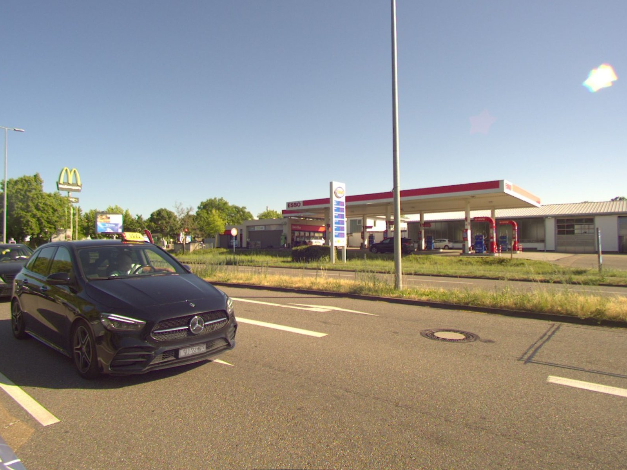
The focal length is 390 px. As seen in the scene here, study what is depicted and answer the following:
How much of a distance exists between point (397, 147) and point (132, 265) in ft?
22.5

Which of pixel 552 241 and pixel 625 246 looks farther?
pixel 625 246

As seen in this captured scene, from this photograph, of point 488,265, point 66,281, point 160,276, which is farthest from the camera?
point 488,265

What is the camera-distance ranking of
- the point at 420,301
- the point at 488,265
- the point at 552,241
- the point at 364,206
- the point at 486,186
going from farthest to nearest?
the point at 552,241 → the point at 364,206 → the point at 486,186 → the point at 488,265 → the point at 420,301

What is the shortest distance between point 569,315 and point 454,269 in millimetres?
18462

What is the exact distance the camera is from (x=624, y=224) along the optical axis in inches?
1816

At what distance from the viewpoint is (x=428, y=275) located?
21.7m

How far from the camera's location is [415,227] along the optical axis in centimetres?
6361

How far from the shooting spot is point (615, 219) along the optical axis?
46.4 meters

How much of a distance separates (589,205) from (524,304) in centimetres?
5654

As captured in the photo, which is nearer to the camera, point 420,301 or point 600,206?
point 420,301

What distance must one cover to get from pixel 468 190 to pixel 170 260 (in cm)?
3165

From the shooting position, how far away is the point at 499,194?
33922 millimetres

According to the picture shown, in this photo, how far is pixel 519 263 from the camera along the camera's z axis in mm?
27553

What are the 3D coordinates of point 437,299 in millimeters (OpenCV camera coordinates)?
(2739, 1390, 8888)

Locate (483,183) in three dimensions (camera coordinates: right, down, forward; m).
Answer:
(13.73, -4.03, 32.59)

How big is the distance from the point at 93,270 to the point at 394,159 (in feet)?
23.7

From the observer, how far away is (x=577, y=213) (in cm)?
4876

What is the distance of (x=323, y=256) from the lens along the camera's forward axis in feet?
106

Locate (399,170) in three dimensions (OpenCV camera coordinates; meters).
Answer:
(2.14, -1.59, 9.95)

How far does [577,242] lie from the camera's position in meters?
48.7

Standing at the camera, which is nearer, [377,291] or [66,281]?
[66,281]

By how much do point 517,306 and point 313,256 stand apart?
2445cm
